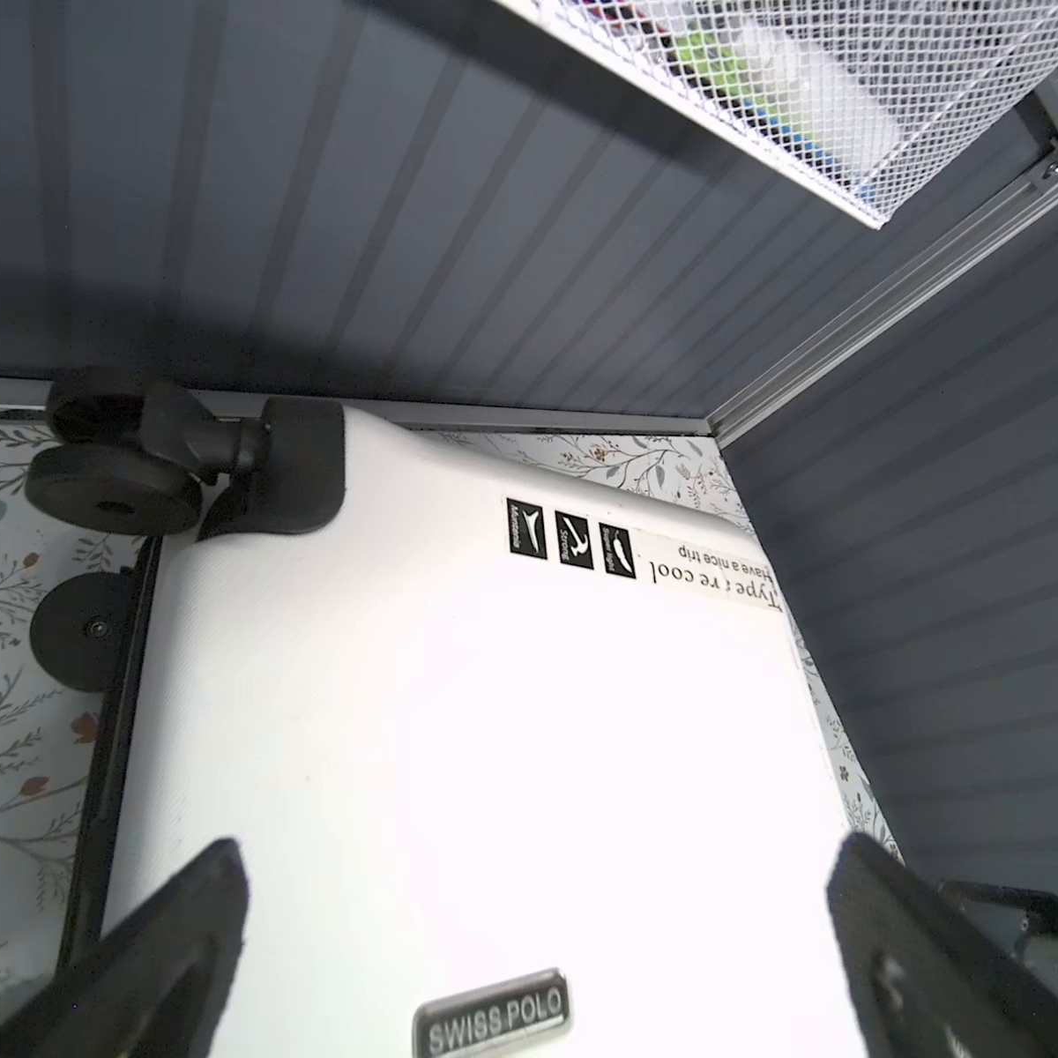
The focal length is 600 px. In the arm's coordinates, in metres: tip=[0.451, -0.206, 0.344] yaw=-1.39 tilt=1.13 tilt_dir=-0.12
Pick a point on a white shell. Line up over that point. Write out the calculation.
White shell: at (469, 733)
Where the gripper would land: (327, 908)
Gap right in the picture ≈ 0.042 m
Gap up in the picture ≈ 0.052 m
Picture right, in the arm's axes = (cos(yaw), sin(yaw)) = (cos(-1.39), sin(-1.39)) = (0.180, -0.984)
Picture up, in the arm's axes = (-sin(yaw), cos(yaw)) = (0.984, 0.180)
Move = gap right × picture right + gap up × picture up = 0.042 × (0.180, -0.984) + 0.052 × (0.984, 0.180) = (0.059, -0.032) m
Target = tip + move = (0.451, -0.206) + (0.059, -0.032) = (0.510, -0.238) m
Length of the move = √(0.059² + (-0.032)²) = 0.067 m
Lined up before the move (within 0.02 m)? 0.067 ≥ 0.02, so no
